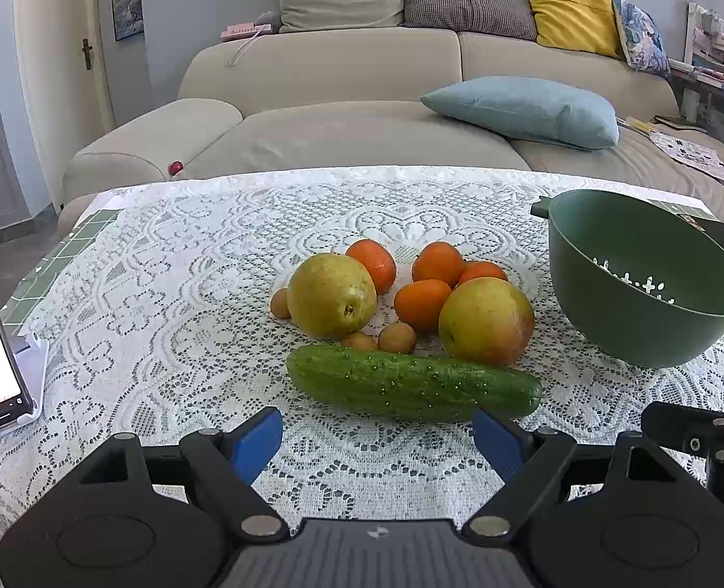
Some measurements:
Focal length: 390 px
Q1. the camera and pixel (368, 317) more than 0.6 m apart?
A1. no

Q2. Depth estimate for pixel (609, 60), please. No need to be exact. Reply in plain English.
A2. Somewhere near 1.06 m.

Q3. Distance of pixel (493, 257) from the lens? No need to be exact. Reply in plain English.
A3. Somewhere near 0.38 m.

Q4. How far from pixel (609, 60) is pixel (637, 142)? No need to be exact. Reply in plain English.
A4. My estimate is 0.58 m.

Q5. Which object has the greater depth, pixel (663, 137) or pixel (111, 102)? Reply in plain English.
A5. Pixel (111, 102) is more distant.

